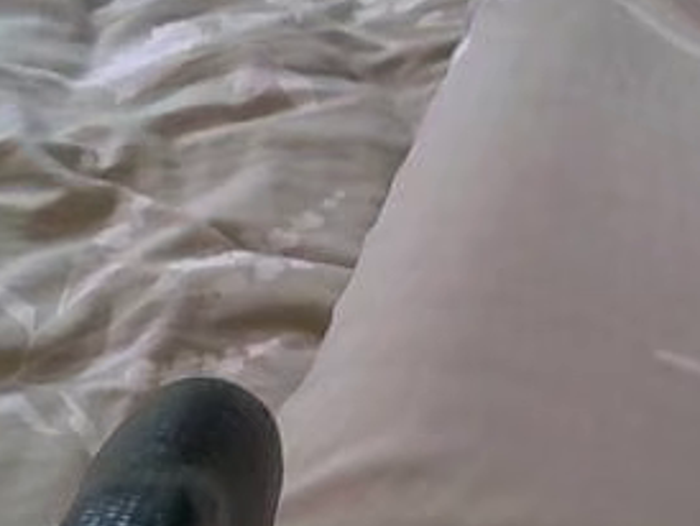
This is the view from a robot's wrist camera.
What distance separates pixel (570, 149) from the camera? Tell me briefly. Approximately 13.1 inches.
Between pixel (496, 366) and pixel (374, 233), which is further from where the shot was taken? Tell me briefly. Pixel (374, 233), by depth.
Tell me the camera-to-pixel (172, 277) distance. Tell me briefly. Depth: 17.4 inches.
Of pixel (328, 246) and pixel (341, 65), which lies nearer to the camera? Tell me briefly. Closer: pixel (328, 246)
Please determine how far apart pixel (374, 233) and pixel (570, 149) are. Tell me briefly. My estimate is 2.8 inches.
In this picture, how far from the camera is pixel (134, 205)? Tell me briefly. Around 18.6 inches.
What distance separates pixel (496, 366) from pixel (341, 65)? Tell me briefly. About 11.8 inches apart.
